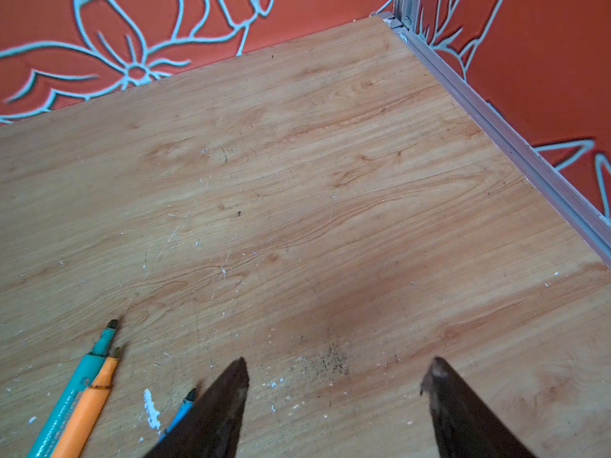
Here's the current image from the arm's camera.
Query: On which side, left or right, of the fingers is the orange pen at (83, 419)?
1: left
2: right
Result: 1: left
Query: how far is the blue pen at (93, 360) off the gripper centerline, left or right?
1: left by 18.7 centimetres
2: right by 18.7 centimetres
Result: 1: left by 18.7 centimetres
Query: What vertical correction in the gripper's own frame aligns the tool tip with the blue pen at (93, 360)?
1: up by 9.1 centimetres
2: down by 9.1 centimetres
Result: 2: down by 9.1 centimetres
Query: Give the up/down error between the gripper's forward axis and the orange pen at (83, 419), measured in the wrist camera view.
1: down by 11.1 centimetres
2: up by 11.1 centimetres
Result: 1: down by 11.1 centimetres
